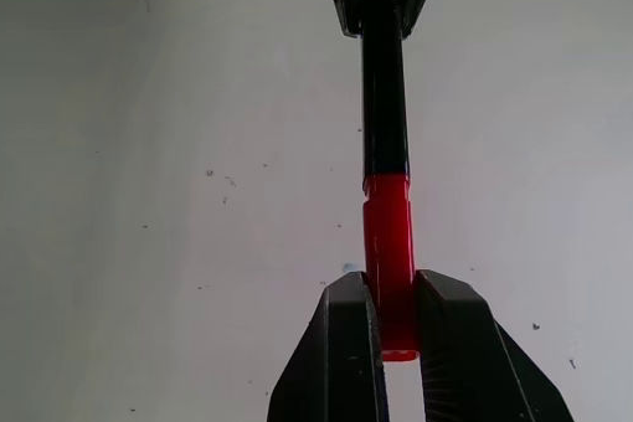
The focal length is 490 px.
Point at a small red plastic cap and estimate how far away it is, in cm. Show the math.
Location: (386, 210)
Edge pixels: (384, 176), (395, 360)
Size in pixels = sqrt((395 - 384)^2 + (360 - 176)^2) = 184 px
Real size ≈ 3.9 cm
Distance = focal length * real size / size in pixels = 490 * 3.9 / 184 = 10.4 cm
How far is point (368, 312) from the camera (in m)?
0.076
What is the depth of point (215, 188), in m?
0.189
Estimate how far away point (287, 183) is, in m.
0.200
